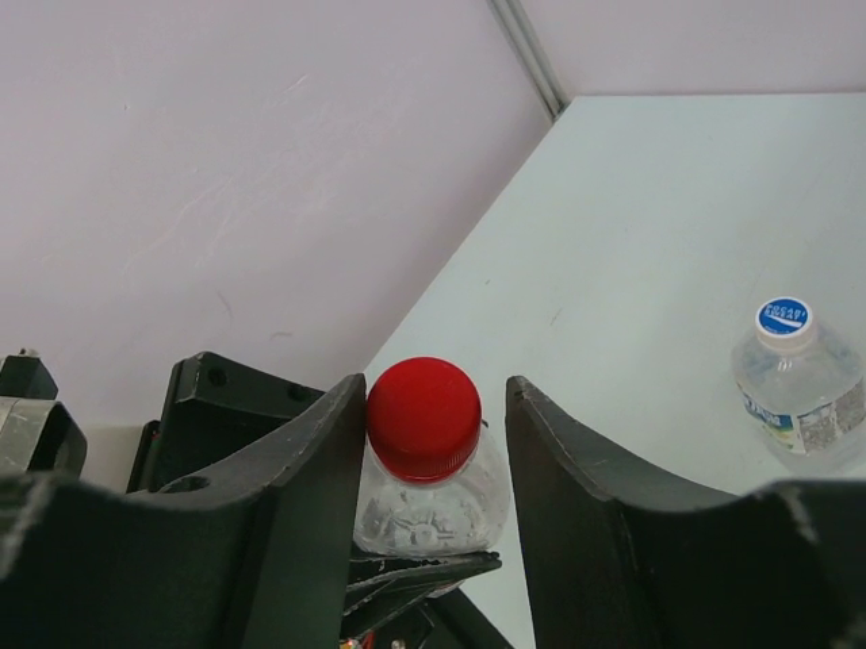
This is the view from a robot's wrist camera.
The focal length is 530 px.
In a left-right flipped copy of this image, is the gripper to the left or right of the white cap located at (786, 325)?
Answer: right
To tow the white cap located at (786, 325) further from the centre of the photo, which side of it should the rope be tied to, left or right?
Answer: right
